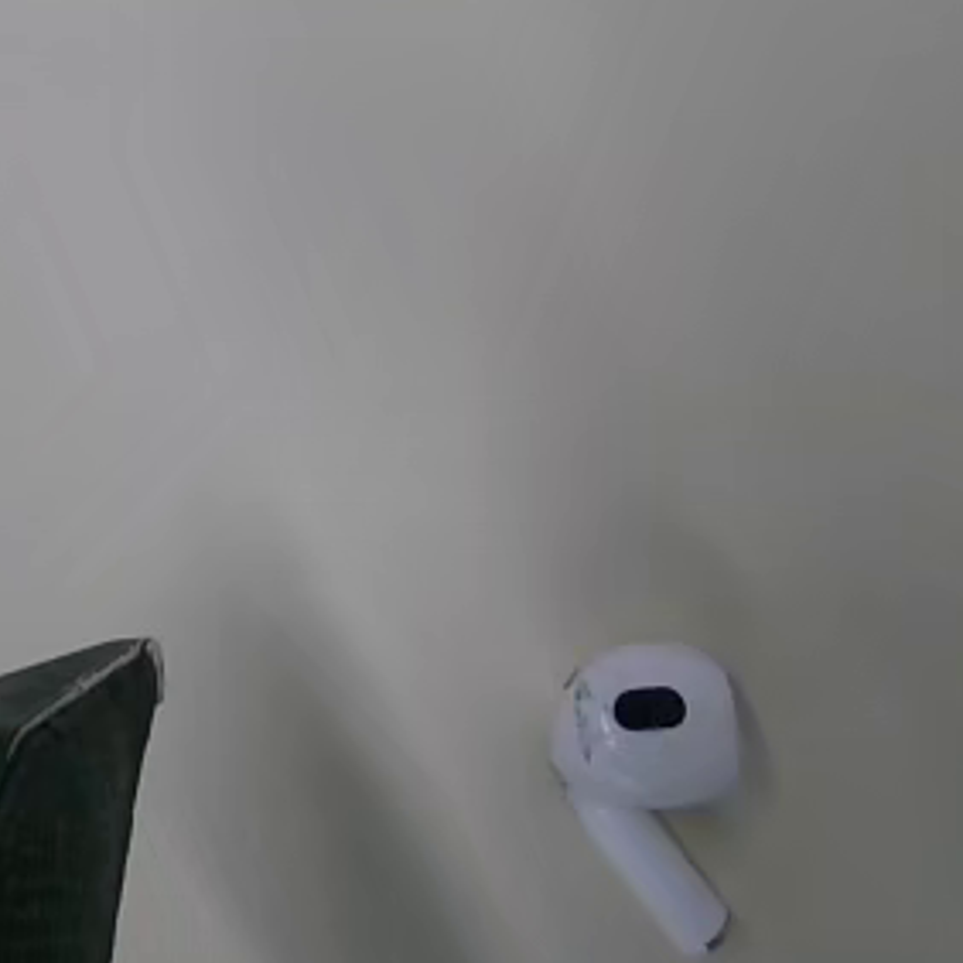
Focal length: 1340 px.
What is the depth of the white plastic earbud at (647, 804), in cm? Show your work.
True size ≈ 2.7 cm
Opposite edges: (647, 647), (647, 906)
Size in pixels = 906 - 647 = 259 px
Distance from the camera = focal length * true size / size in pixels = 1340 * 2.7 / 259 = 14.0 cm
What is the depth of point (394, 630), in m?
0.133
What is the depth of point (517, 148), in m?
0.124
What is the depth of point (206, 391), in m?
0.130
